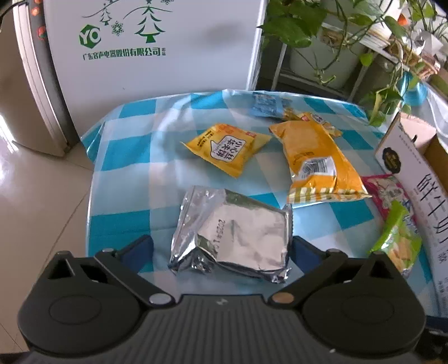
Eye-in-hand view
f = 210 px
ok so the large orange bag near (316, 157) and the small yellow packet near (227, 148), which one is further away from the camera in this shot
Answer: the small yellow packet
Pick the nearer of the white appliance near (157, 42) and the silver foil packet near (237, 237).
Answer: the silver foil packet
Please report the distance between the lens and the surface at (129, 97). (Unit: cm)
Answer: approx. 40.3 cm
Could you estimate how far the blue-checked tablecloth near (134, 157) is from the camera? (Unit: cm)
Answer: approx. 21.0 cm
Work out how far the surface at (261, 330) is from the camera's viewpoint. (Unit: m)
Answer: approx. 0.047 m
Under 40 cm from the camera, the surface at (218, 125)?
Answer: yes
